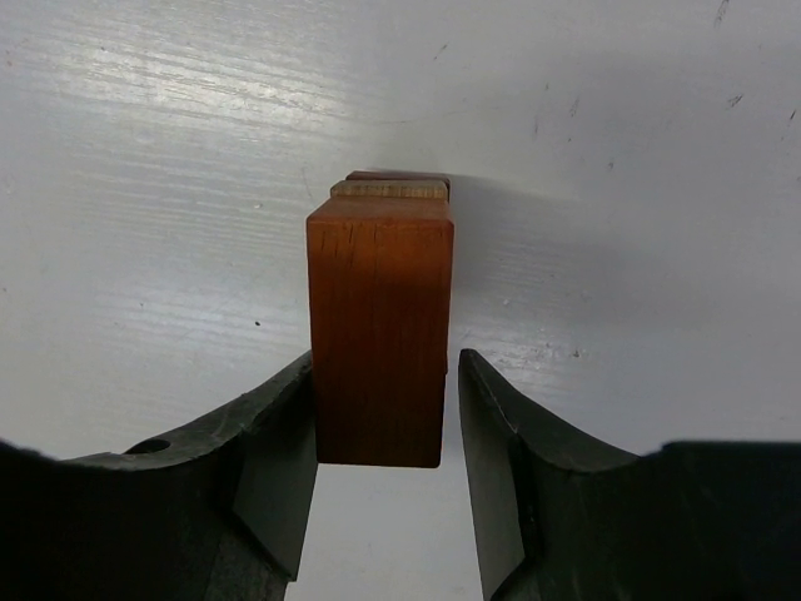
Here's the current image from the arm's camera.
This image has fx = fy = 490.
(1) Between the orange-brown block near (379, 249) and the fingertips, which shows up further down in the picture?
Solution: the fingertips
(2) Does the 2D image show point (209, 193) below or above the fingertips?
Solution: above
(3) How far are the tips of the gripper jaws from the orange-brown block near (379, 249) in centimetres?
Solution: 5.8 centimetres
